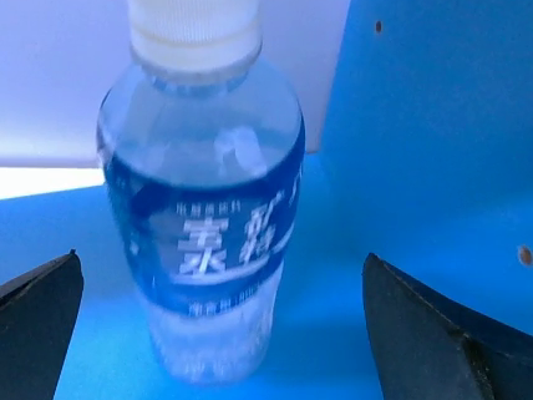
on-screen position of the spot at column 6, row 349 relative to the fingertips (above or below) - below
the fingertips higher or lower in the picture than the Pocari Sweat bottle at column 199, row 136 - lower
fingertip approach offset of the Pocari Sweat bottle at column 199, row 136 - 9 mm
